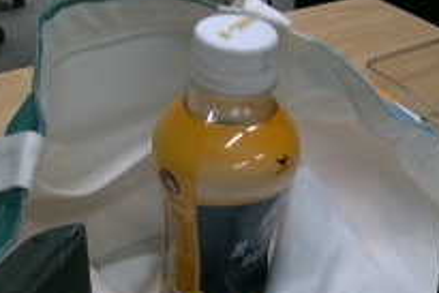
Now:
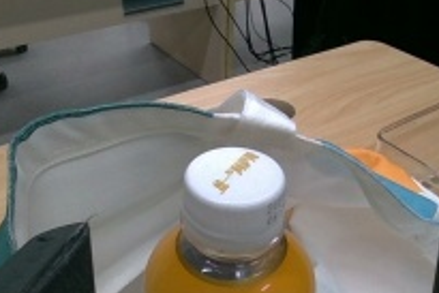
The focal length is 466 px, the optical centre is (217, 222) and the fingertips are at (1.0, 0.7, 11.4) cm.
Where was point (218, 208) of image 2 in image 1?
[222, 51]
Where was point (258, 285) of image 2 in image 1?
[251, 129]
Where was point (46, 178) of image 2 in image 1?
[66, 64]
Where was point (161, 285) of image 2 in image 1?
[169, 132]
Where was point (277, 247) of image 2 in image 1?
[269, 103]
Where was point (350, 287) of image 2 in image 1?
[333, 193]
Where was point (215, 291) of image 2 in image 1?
[215, 134]
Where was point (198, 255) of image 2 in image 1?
[202, 105]
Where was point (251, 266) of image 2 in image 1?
[247, 112]
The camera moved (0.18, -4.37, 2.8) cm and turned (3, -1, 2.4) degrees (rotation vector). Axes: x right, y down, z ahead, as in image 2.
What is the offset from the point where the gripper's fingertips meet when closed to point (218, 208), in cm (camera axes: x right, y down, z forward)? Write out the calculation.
Match in image 1: (222, 51)
Lens distortion: small
Corrected for the turn = (222, 51) rotated by (-3, 1, -2.4) degrees = (223, 78)
Disparity in y = 78 - 208 = -130 px
Pixels from centre = 78 - 222 = -144 px
Depth = (focal length * move down - pixels from centre * move ahead) / disparity = (466 * (-4.37) - (-144) * 2.8) / (-130) = (-2036.42 - (-403.2)) / (-130) = -1633.22 / (-130) = 12.6 cm
Right of the camera = (x - centre x) * depth / focal length = (218 - 217) * 12.6 / 466 = 0.0 cm
Down from the camera = (y - centre y) * depth / focal length = (208 - 222) * 12.6 / 466 = -0.4 cm
Offset = (right, down, depth) - fingertips = (0.0, -0.4, 12.6) - (1.0, 0.7, 11.4) = (-1.0, -1.1, 1.2) cm
If I closed now, would that point be between the fingertips? no
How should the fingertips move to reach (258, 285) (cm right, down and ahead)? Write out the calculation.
Match in image 1: (251, 129)
Lens distortion: small
Corrected for the turn = (251, 129) rotated by (-3, 1, -2.4) degrees = (255, 153)
Disparity in y = 153 - 285 = -132 px
Pixels from centre = 153 - 222 = -69 px
Depth = (focal length * move down - pixels from centre * move ahead) / disparity = (466 * (-4.37) - (-69) * 2.8) / (-132) = (-2036.42 - (-193.2)) / (-132) = -1843.22 / (-132) = 14.0 cm
Right of the camera = (x - centre x) * depth / focal length = (258 - 217) * 14.0 / 466 = 1.2 cm
Down from the camera = (y - centre y) * depth / focal length = (285 - 222) * 14.0 / 466 = 1.9 cm
Offset = (right, down, depth) - fingertips = (1.2, 1.9, 14.0) - (1.0, 0.7, 11.4) = (0.2, 1.2, 2.6) cm
If I closed now, would that point be between the fingertips? no
